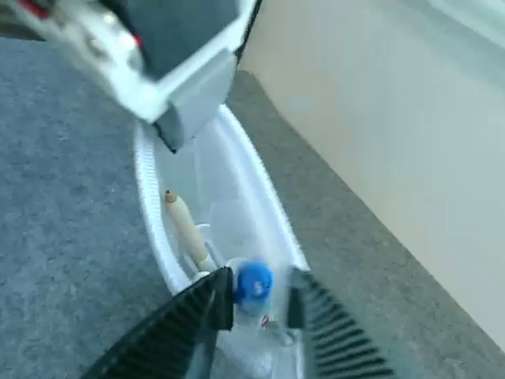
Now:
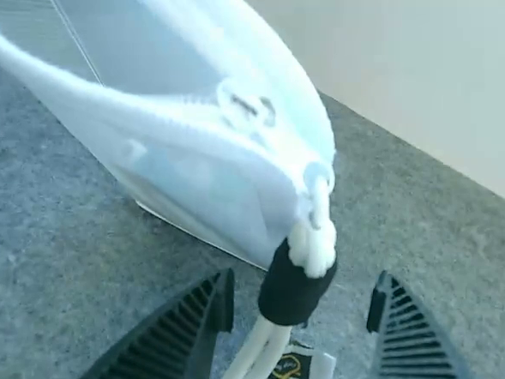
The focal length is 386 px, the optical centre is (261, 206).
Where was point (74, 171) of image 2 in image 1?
[132, 220]
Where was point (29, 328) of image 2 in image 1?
[76, 357]
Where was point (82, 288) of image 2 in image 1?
[122, 331]
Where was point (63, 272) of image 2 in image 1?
[110, 312]
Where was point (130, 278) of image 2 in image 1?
hidden
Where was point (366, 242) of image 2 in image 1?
hidden
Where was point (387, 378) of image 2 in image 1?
on the gripper
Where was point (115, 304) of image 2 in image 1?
hidden
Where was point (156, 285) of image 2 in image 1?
hidden
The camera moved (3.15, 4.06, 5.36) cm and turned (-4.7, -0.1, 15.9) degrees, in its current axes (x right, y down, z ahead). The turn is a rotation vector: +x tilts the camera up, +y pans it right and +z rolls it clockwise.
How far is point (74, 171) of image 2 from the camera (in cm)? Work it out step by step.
In image 1: (132, 220)
Lens distortion: small
With the camera's turn undone = (132, 220) rotated by (4.7, 0.1, -15.9) degrees = (138, 223)
Disparity in x = 138 − 74 = 64 px
Pixels from centre = 138 − 261 = -123 px
Depth = (focal length × move right − pixels from centre × move ahead) ÷ disparity = (386 × 3.15 − (-123) × 5.36) ÷ 64 = (1215.9 − (-659.28)) ÷ 64 = 1875.18 ÷ 64 = 29.3 cm
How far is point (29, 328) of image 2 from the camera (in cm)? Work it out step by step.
In image 1: (76, 357)
Lens distortion: small
With the camera's turn undone = (76, 357) rotated by (4.7, 0.1, -15.9) degrees = (125, 365)
Disparity in x = 125 − 29 = 96 px
Pixels from centre = 125 − 261 = -136 px
Depth = (focal length × move right − pixels from centre × move ahead) ÷ disparity = (386 × 3.15 − (-136) × 5.36) ÷ 96 = (1215.9 − (-728.96)) ÷ 96 = 1944.86 ÷ 96 = 20.3 cm
